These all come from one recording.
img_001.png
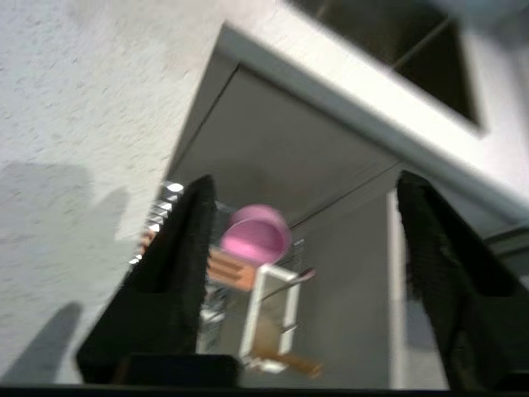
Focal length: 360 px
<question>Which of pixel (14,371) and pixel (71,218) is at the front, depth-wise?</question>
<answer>That's pixel (14,371).</answer>
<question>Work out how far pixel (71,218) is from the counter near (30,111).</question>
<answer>roughly 93 mm</answer>
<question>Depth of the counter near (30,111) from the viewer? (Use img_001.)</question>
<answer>276 mm or so.</answer>
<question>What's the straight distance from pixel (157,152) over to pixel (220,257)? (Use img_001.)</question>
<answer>I'd say 341 mm.</answer>
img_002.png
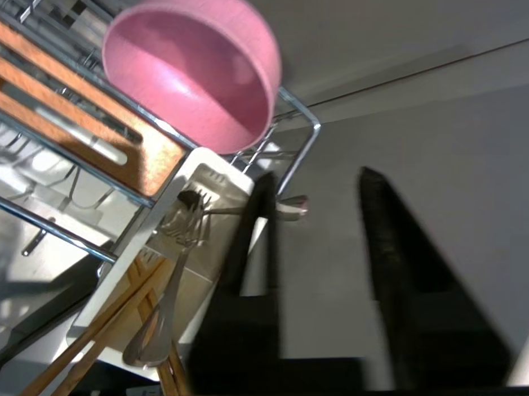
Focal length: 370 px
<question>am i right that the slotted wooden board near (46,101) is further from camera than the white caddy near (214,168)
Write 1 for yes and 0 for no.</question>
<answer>0</answer>
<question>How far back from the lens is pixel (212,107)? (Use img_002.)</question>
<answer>Looks like 358 mm.</answer>
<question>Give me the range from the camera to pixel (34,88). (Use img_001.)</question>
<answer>Depth: 285 mm.</answer>
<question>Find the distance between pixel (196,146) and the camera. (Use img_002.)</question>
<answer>333 mm from the camera.</answer>
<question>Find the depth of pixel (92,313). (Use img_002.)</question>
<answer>Approximately 304 mm.</answer>
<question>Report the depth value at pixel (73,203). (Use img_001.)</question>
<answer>The camera is 262 mm from pixel (73,203).</answer>
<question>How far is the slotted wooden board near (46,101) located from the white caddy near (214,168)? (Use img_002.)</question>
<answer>Best guess: 136 mm.</answer>
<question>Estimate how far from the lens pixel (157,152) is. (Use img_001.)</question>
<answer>About 311 mm.</answer>
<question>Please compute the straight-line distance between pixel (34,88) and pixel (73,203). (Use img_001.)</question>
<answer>Roughly 102 mm.</answer>
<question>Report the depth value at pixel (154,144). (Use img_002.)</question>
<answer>320 mm from the camera.</answer>
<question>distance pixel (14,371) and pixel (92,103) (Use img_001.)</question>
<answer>Best guess: 202 mm.</answer>
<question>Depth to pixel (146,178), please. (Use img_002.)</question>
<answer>Looks like 319 mm.</answer>
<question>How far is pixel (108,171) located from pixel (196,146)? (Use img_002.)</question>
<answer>It comes to 75 mm.</answer>
